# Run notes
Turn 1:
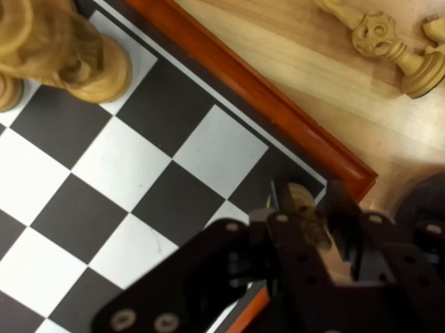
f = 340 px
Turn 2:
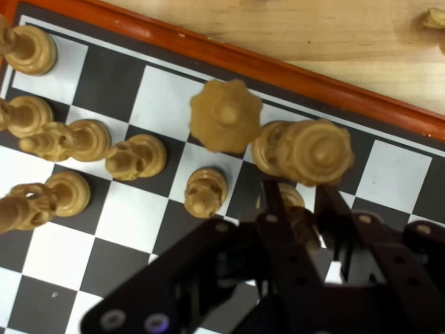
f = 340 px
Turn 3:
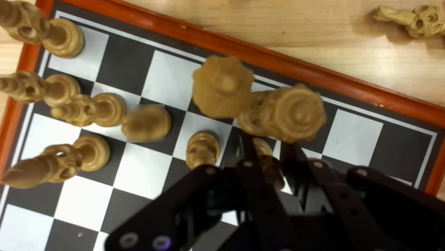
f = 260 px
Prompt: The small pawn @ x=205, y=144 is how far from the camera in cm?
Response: 17.2 cm

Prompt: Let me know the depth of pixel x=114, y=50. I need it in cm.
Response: 20.8 cm

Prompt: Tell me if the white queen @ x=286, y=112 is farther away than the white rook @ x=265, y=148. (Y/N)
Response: N

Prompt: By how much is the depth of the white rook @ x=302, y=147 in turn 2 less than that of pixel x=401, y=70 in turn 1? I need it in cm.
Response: 9.1 cm

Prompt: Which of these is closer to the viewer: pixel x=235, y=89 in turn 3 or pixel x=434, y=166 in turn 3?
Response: pixel x=235, y=89 in turn 3

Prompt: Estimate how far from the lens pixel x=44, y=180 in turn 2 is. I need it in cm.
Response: 23.2 cm

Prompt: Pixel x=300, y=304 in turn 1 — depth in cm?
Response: 7.5 cm

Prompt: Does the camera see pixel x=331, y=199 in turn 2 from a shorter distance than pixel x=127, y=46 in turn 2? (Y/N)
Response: Y

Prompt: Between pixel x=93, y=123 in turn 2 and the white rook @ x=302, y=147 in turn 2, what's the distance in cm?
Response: 14.7 cm

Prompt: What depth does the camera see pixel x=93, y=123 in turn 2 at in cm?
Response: 22.0 cm

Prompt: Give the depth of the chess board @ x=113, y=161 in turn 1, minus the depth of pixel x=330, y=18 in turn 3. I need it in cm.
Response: -3.1 cm

